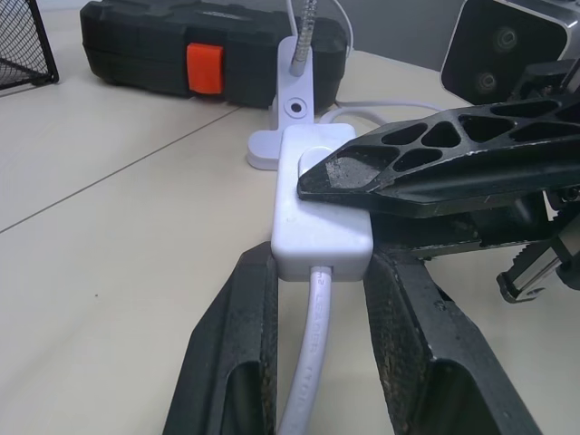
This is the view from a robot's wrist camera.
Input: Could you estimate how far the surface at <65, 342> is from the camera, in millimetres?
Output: ~147 millimetres
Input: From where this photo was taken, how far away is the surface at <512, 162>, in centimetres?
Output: ~8.1 centimetres
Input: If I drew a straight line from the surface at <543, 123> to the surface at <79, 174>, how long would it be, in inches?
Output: ~9.8 inches
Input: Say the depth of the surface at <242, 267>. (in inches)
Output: ~3.2 inches
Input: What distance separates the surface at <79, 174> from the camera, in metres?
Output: ~0.232 metres
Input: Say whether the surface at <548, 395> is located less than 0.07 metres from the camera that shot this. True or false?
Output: false
